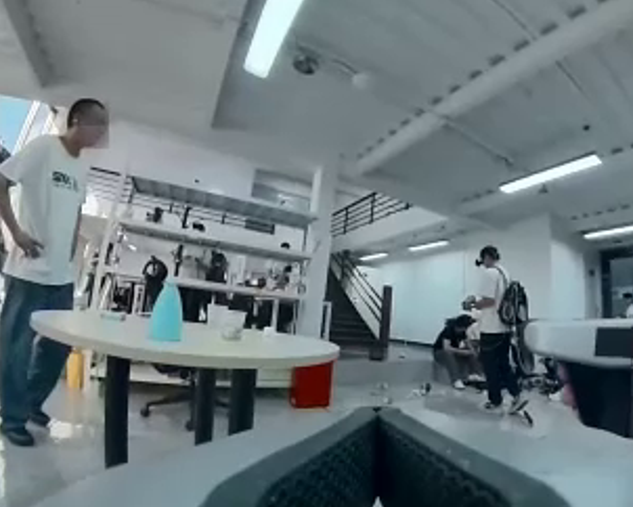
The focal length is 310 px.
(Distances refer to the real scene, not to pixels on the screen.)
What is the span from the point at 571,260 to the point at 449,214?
8.310ft

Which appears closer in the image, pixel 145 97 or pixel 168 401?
pixel 168 401

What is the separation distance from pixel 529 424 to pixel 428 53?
129.62 inches

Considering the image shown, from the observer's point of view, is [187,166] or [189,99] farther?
[187,166]

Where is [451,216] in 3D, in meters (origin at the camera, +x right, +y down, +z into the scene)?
(2.133, -0.596, 4.687)

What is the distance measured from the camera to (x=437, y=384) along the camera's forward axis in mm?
4018

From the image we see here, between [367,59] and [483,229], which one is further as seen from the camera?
[483,229]

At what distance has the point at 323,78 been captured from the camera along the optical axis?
8.856 ft

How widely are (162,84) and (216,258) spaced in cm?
202.4

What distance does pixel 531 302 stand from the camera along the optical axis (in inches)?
173.56

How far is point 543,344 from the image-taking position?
0.172 metres

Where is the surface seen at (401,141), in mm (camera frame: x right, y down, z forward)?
(900, -1232, 3238)

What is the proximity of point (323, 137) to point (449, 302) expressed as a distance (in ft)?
12.795

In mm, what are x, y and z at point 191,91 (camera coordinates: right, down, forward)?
(-1332, -1681, 3058)

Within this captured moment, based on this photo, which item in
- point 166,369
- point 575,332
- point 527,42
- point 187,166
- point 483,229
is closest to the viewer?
point 575,332

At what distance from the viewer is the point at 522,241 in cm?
469.5

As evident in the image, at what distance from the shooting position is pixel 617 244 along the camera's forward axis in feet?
14.894

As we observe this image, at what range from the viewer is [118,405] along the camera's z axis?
2.878 ft

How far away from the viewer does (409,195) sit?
4.430 meters

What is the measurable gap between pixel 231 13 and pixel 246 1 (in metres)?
0.171

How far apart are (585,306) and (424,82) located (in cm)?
524.4

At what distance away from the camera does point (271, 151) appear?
3750 millimetres

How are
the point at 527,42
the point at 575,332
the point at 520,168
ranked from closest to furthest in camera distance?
the point at 575,332 < the point at 527,42 < the point at 520,168
